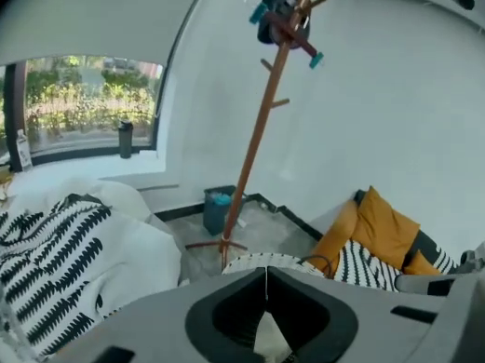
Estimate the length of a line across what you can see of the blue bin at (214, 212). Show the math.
Real size ~ 32.0 cm
Opposite edges: (217, 234), (219, 187)
Size in pixels = sqrt((219 - 217)**2 + (234 - 187)**2) = 47 px
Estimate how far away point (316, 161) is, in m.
1.16
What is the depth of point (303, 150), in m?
1.21
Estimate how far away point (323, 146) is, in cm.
109.5
